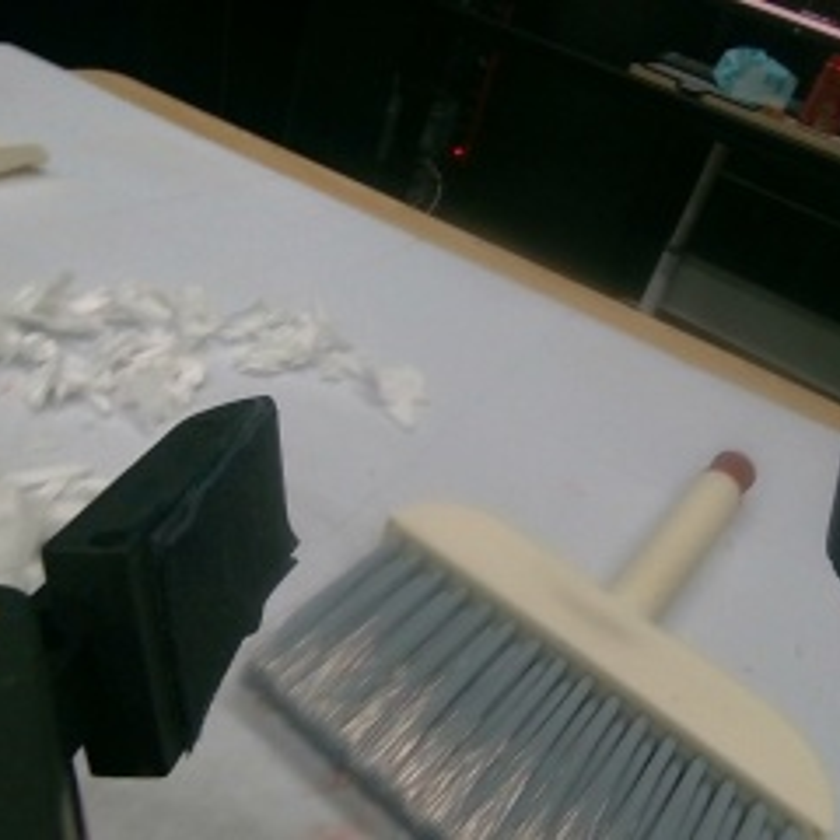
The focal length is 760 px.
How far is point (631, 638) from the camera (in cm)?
25.8
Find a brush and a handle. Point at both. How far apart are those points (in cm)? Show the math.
Brush: pixel (481, 680), depth: about 24.1 cm
Handle: pixel (684, 537), depth: about 32.8 cm
Gap across the image: about 9.1 cm
Depth gap = 32.8 - 24.1 = 8.7 cm
Distance = sqrt(gap across the image^2 + depth gap^2) = sqrt(9.1^2 + 8.7^2) = 12.6 cm
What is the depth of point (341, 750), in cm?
20.7
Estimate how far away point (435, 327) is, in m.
0.43
